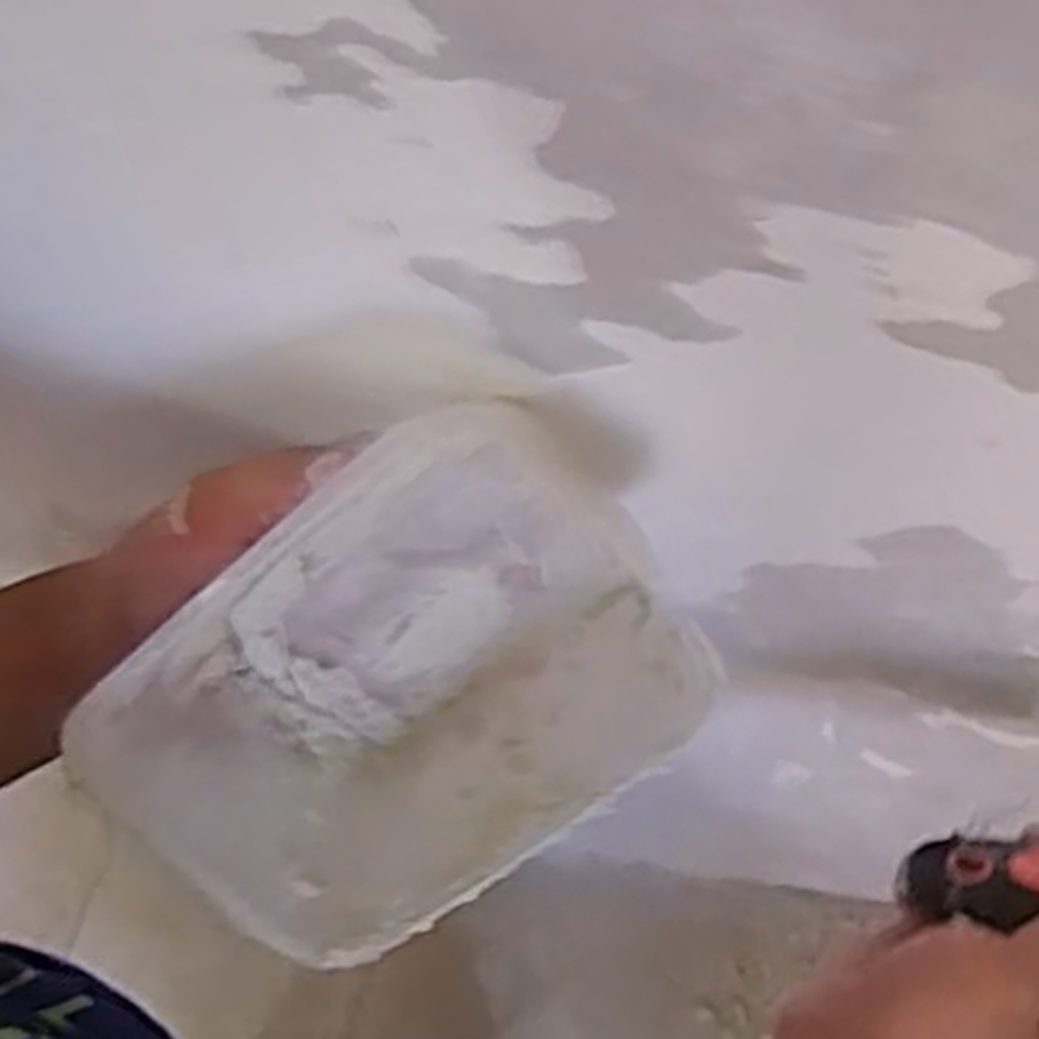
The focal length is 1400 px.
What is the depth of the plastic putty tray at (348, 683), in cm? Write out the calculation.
Edge pixels: (198, 890), (625, 509)
Physical size ≈ 17.2 cm
Size in the image = √((625 - 198)² + (890 - 509)²) = 572 px
Distance from the camera = focal length × physical size / size in the image = 1400 × 17.2 / 572 = 42.1 cm
